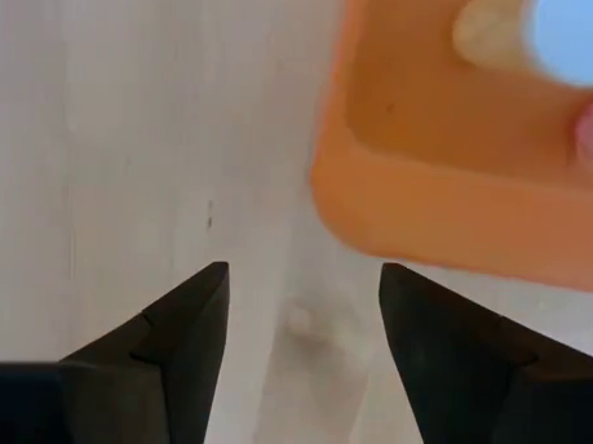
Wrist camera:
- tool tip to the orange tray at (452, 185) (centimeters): 8.4
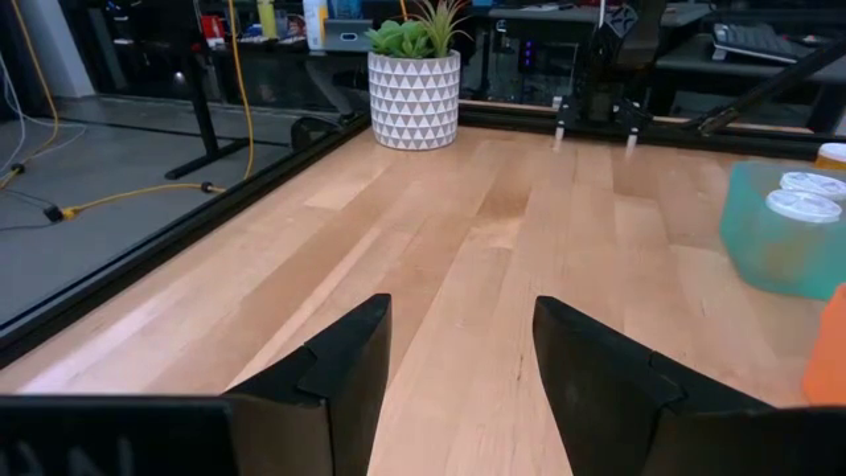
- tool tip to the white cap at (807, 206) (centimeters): 35.1
